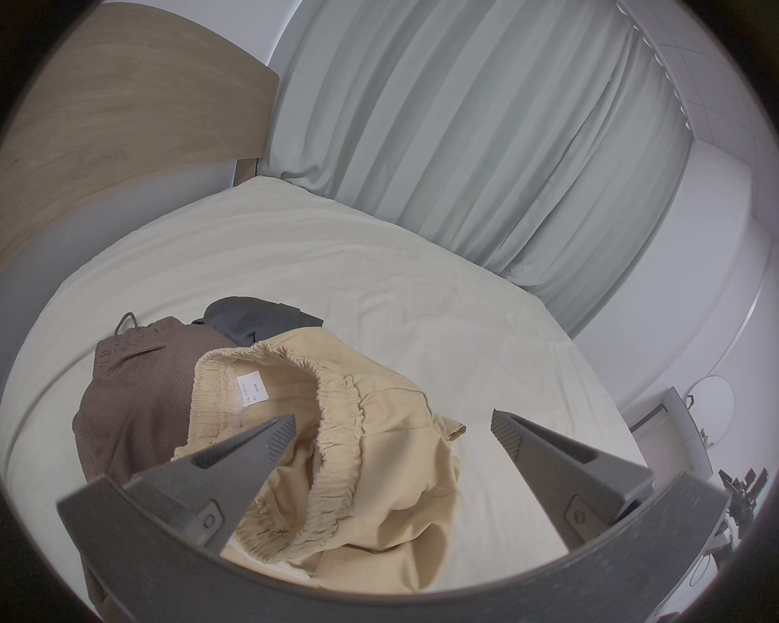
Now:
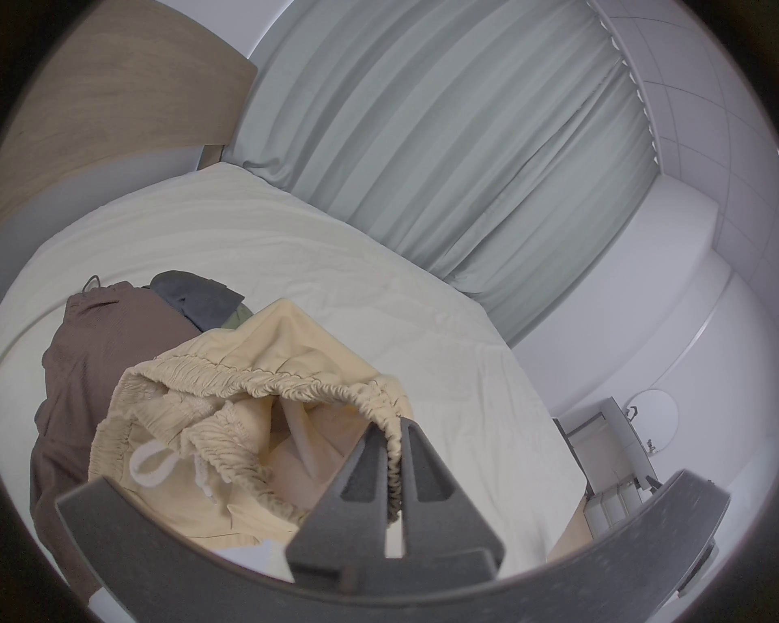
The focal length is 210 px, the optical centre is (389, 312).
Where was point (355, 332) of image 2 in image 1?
[443, 346]
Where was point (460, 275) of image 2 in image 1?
[516, 268]
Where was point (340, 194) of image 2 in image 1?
[386, 195]
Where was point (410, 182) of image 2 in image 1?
[458, 174]
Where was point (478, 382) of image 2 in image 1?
[561, 386]
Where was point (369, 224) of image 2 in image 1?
[419, 223]
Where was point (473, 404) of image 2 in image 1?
[561, 412]
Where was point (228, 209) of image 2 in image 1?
[278, 221]
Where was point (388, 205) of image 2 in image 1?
[438, 201]
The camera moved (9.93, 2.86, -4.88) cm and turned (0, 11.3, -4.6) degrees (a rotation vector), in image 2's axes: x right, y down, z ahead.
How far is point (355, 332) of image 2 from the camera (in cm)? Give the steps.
Same point in image 1: (443, 346)
Lens distortion: small
With the camera's turn undone = (443, 346) rotated by (0, -11.3, 4.6) degrees = (398, 347)
Disparity in x = 398 - 355 = 43 px
Pixels from centre = 398 - 389 = 9 px
Depth = (focal length × move right - pixels from centre × move ahead) / disparity = (210 × 9.93 - 9 × (-4.88)) / 43 = (2085.3 - (-43.92)) / 43 = 2129.22 / 43 = 49.5 cm
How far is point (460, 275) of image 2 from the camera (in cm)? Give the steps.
Same point in image 1: (516, 268)
Lens distortion: too large to triangulate
Estimated depth ≈ 144.7 cm
